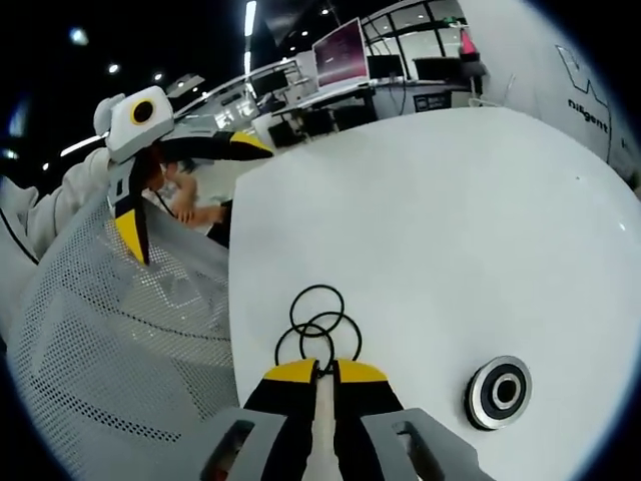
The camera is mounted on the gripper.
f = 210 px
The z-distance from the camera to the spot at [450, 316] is 11.9 cm.
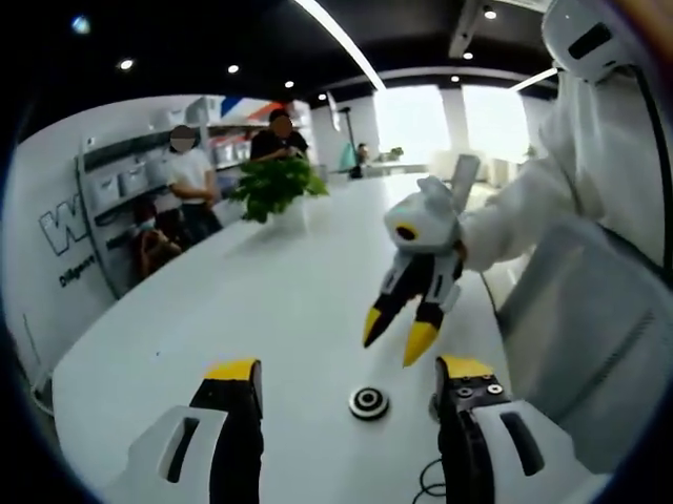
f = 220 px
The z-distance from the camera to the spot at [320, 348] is 30.4 cm.
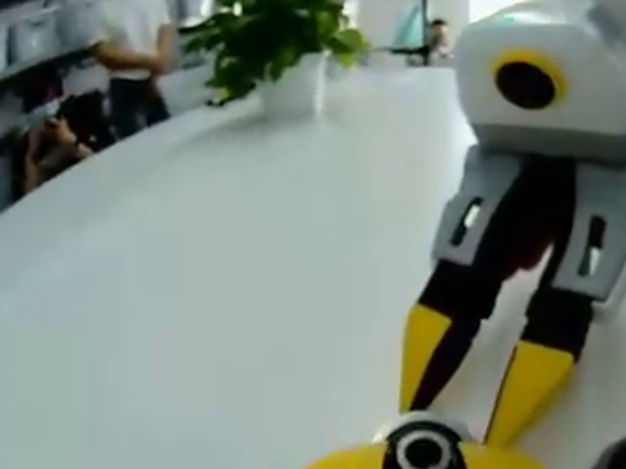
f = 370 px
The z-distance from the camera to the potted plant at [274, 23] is 60.6 cm.
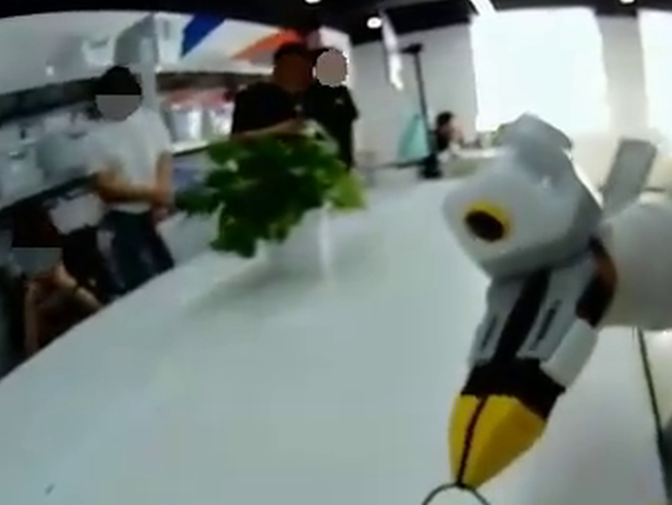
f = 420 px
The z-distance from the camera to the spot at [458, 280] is 66.2 cm.
